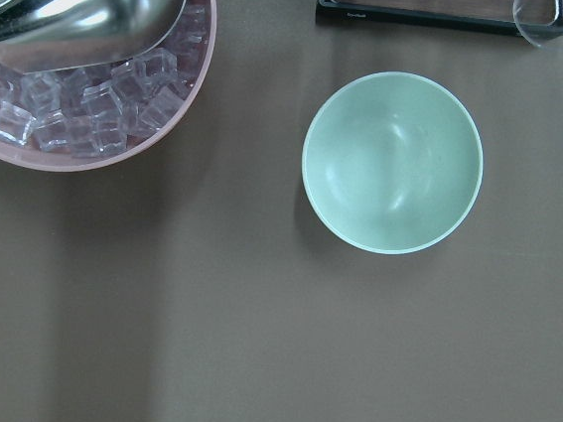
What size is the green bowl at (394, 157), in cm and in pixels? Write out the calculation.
Physical span: about 13.6 cm
Edges: (392, 72), (392, 253)
Span in the image = 253 - 72 = 181 px
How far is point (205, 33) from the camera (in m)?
0.32
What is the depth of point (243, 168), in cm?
39.5
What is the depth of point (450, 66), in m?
0.40
